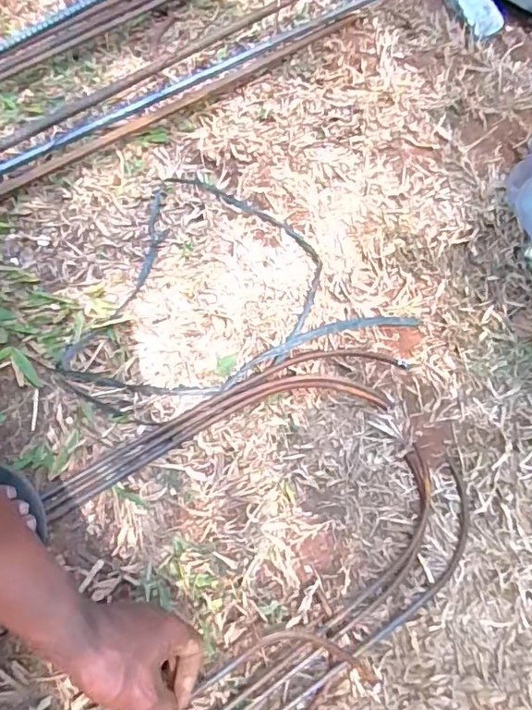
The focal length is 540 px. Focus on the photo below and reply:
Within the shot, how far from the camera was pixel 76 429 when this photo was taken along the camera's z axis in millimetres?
564

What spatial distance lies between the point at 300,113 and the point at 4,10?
491 millimetres

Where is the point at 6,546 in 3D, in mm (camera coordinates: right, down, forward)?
(-171, 126, 353)

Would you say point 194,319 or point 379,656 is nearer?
point 379,656

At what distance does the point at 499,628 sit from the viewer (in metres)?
0.554

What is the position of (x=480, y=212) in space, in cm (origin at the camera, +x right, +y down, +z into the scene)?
(28.5, -19.0, 71.3)

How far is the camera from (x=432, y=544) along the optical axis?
595 mm

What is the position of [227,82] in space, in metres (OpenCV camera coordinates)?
(-0.052, -0.369, 0.716)

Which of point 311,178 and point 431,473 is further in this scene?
point 311,178

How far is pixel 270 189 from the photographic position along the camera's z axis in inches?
27.48

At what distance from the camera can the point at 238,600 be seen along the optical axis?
1.840 feet

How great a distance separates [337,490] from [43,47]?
27.91 inches

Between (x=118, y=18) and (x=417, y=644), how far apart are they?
88.7 centimetres

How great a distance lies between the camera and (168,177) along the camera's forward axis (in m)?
0.685

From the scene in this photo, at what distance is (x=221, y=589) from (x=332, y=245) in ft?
1.376

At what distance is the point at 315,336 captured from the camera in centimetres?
63.9

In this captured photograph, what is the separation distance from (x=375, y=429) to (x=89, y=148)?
491mm

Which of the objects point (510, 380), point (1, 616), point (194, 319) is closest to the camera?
point (1, 616)

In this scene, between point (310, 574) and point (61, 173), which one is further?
point (61, 173)

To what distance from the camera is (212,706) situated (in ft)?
1.719

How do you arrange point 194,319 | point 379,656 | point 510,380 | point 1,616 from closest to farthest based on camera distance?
1. point 1,616
2. point 379,656
3. point 194,319
4. point 510,380

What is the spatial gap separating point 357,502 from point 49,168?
0.541 metres

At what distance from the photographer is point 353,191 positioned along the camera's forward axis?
703 millimetres
